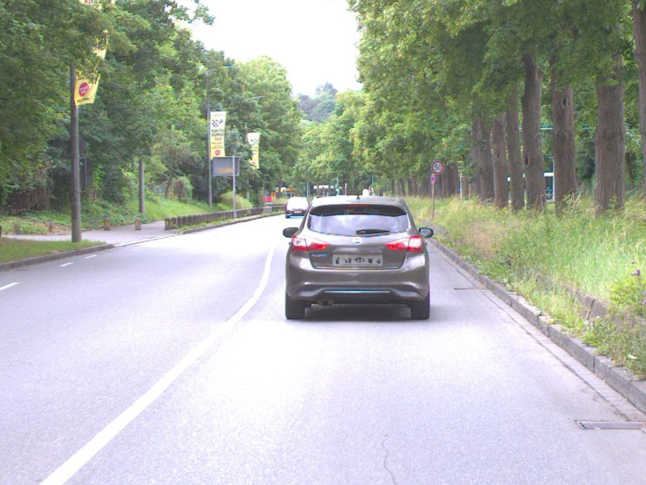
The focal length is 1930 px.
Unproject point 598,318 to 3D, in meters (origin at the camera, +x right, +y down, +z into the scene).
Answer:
(3.00, 0.82, 20.93)

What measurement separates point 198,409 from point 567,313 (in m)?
8.96

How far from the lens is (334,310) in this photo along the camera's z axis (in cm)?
2280

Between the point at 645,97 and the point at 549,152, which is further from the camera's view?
the point at 549,152

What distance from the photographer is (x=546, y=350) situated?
63.6 ft

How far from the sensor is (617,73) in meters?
35.0

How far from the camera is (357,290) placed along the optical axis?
22.3 metres

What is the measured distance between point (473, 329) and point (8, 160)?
130 feet

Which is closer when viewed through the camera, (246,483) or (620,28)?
(246,483)

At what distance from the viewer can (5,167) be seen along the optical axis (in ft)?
197

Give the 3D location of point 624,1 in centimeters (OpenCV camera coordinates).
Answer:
(503, -399, 3198)

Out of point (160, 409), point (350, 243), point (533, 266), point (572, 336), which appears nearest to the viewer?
point (160, 409)

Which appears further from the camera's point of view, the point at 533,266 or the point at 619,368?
the point at 533,266

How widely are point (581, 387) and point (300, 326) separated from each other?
7.79 m

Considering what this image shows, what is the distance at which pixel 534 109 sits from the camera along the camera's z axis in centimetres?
5856

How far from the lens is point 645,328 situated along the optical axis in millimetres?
15739

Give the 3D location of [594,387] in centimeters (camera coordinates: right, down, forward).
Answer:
(219, 117, 1546)

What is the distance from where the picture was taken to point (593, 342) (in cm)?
1858

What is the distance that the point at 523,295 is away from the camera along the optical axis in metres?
27.6

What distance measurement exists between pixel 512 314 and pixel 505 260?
9.55 m

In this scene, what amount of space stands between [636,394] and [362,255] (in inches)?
321

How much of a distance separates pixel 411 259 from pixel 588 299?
82.9 inches

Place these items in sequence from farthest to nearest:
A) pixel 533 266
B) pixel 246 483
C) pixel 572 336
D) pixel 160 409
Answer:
pixel 533 266
pixel 572 336
pixel 160 409
pixel 246 483
